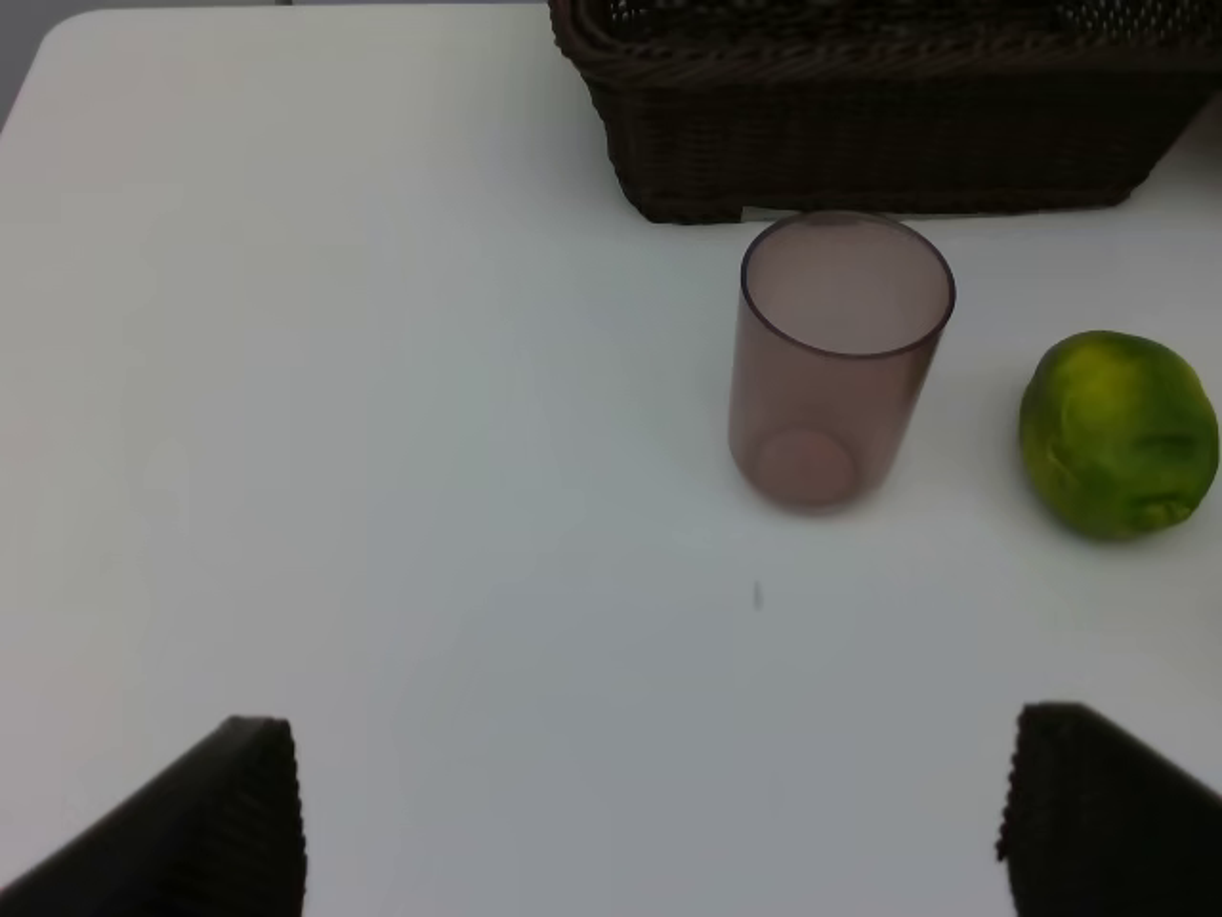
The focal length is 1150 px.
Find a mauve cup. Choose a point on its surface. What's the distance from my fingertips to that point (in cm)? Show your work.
Where the fingertips would meet: at (651, 746), depth ≈ 12.4 cm
Mauve cup: at (841, 365), depth ≈ 35.7 cm
Ahead = object depth − fingertip depth = 35.7 − 12.4 = 23.3 cm
Right of the fingertips ≈ 6.5 cm
Down from the fingertips ≈ -6.0 cm
Straight-line distance = √(ahead² + right² + down²) = √(23.3² + 6.5² + (-6.0)²) = 24.9 cm
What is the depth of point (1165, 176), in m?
0.559
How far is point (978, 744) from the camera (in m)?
0.384
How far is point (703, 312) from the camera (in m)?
0.503
